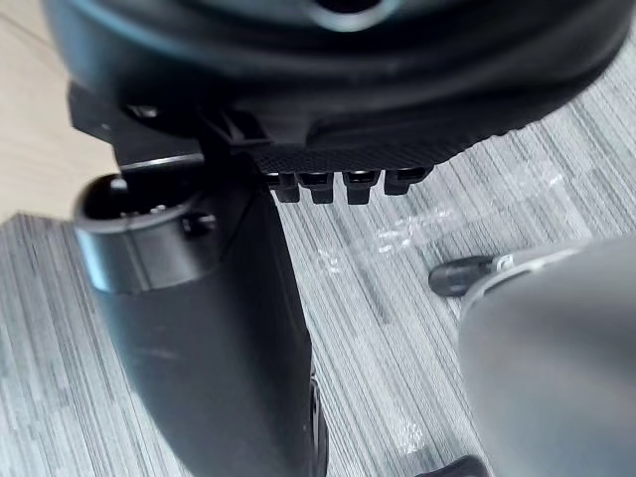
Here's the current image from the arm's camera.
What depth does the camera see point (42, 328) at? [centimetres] The depth of point (42, 328) is 81.3 centimetres.
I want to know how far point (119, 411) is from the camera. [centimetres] Seen from the camera, point (119, 411) lies at a depth of 71.5 centimetres.
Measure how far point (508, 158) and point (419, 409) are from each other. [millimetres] Straight-line distance, point (508, 158) to point (419, 409): 472 millimetres.
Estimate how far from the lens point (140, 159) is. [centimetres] From the viewpoint of this photo, point (140, 159) is 4.7 centimetres away.
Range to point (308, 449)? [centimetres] From where the picture was taken, point (308, 449) is about 7.3 centimetres away.
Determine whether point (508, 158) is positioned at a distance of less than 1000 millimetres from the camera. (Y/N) Y
